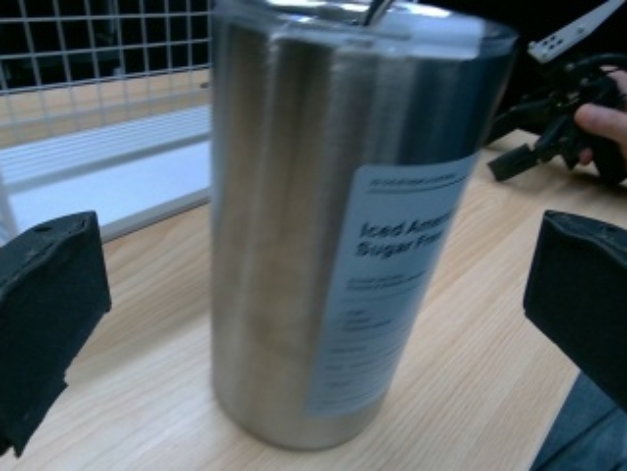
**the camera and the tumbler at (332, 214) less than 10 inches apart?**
yep

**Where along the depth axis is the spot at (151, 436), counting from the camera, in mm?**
About 193 millimetres from the camera.

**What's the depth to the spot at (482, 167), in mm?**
The spot at (482, 167) sits about 490 millimetres away.

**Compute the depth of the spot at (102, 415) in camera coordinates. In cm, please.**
That's 19.7 centimetres.

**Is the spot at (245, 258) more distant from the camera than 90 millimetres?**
yep

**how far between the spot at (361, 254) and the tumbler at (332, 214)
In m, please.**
It comes to 0.018 metres.

